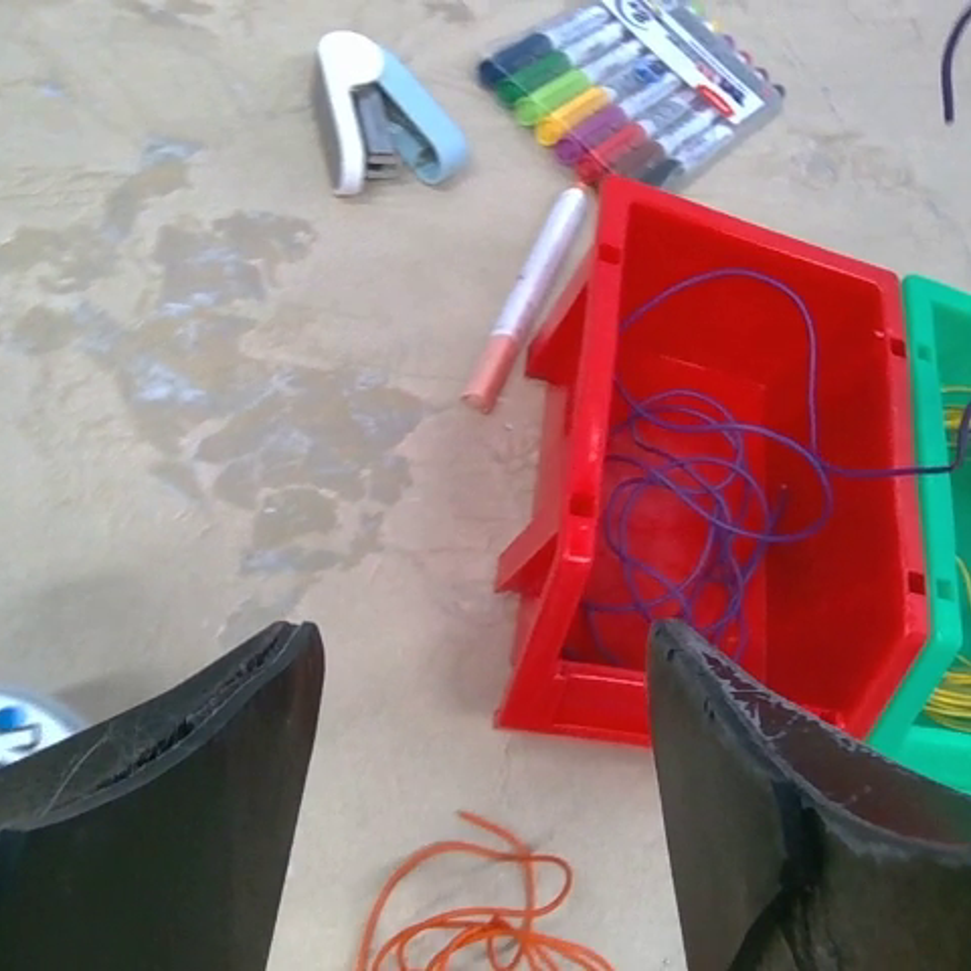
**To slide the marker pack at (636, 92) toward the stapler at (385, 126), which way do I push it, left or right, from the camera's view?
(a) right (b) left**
(b)

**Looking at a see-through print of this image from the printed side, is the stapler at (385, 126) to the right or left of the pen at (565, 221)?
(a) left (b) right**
(a)

